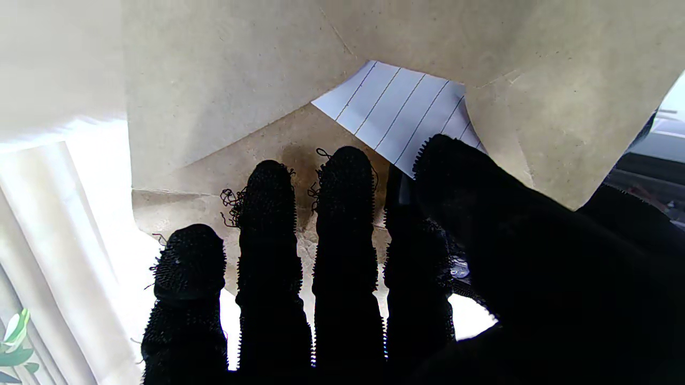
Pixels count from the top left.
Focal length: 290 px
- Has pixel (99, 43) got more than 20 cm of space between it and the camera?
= yes
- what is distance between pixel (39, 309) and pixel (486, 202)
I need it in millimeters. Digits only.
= 577
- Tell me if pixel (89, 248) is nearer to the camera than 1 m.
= yes
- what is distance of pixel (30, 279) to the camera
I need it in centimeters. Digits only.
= 38.4
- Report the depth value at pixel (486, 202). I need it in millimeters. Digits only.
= 70
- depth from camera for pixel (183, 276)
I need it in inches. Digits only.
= 3.8
